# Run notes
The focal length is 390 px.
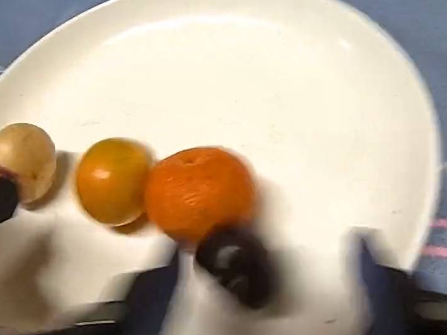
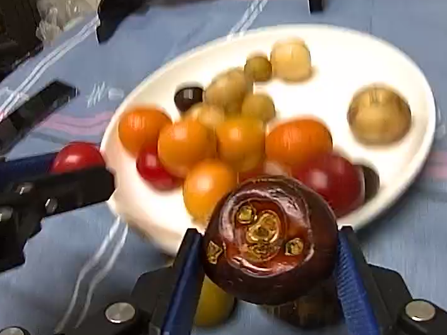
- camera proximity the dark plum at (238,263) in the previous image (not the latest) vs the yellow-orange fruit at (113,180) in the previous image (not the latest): The dark plum.
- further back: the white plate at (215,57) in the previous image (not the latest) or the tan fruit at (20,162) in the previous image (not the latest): The white plate.
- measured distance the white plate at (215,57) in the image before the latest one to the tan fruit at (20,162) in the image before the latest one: 5 in.
